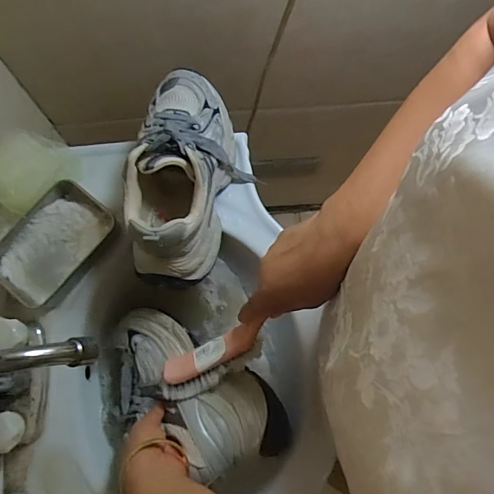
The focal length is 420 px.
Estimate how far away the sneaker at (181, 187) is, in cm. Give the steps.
Edges: (216, 89), (138, 274)
Actual size across the view ≈ 23.7 cm
Size in pixels = √((216 - 138)² + (274 - 89)²) = 201 px
Depth = focal length · actual size / size in pixels = 420 · 23.7 / 201 = 49.5 cm
